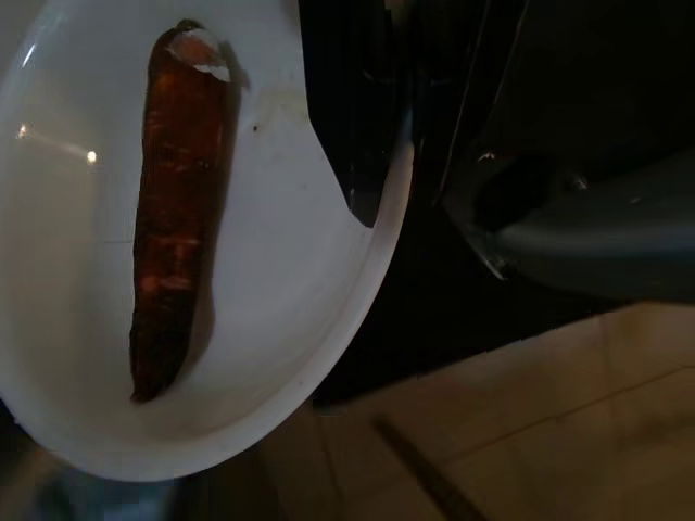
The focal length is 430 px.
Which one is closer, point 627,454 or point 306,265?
point 306,265

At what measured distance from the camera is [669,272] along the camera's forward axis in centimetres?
23.4

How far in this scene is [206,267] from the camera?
0.146m

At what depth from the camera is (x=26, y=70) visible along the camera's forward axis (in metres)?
0.162

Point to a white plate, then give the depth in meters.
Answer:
(281,326), 0.124 meters

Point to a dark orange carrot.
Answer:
(173, 216)

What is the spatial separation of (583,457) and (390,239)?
103.8 cm

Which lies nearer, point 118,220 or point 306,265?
point 306,265

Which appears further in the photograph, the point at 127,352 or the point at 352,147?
the point at 127,352

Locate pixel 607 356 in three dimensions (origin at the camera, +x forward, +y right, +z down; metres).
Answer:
(0.869, 0.529, 0.180)

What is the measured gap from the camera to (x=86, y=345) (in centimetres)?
15.1

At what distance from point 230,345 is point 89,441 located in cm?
4.8

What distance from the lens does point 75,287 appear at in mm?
162

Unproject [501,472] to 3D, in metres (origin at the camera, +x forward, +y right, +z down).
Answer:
(0.870, 0.312, 0.418)

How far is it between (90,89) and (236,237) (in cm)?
8.9

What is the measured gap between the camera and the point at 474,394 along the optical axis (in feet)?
2.721

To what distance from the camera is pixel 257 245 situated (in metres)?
0.135

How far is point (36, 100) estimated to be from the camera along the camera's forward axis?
16.5cm

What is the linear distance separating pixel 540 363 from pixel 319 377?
860mm
